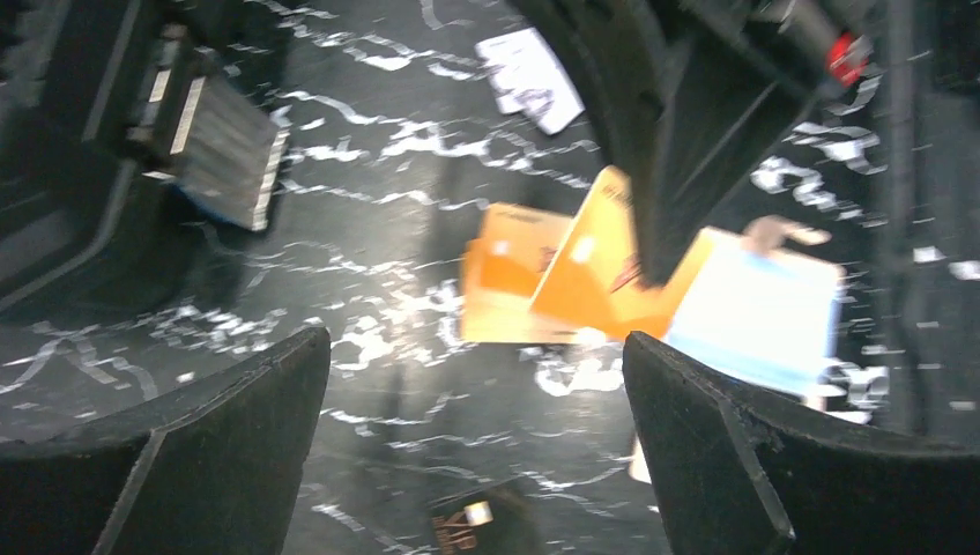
Input: So, is the orange credit card at pixel (x=498, y=320) currently right of my fingers? (Y/N)
Output: Y
Input: With respect to the orange credit card at pixel (x=498, y=320), what is the relative position of the black card at pixel (x=484, y=517) along the camera's left/right, up/down and forward/back axes?
Output: 0.3 inches to the left, 4.2 inches down, 0.8 inches back
